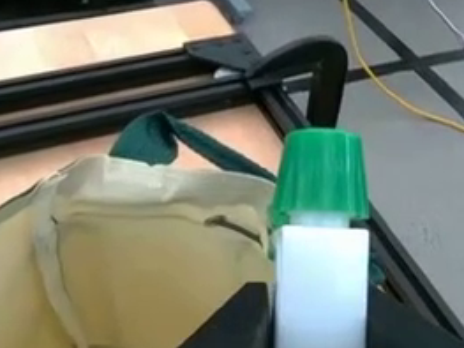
need width of the green nozzle cap @ (316, 177)
I need it in m.
0.015 m.
